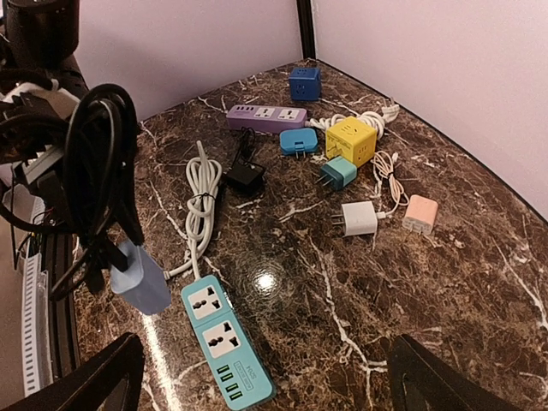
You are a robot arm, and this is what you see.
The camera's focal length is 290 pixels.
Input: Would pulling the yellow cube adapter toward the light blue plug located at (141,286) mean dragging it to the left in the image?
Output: yes
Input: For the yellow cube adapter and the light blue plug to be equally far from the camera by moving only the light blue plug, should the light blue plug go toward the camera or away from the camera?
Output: away from the camera
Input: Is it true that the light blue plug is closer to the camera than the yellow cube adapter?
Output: yes
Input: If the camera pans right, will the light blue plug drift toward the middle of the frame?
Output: no
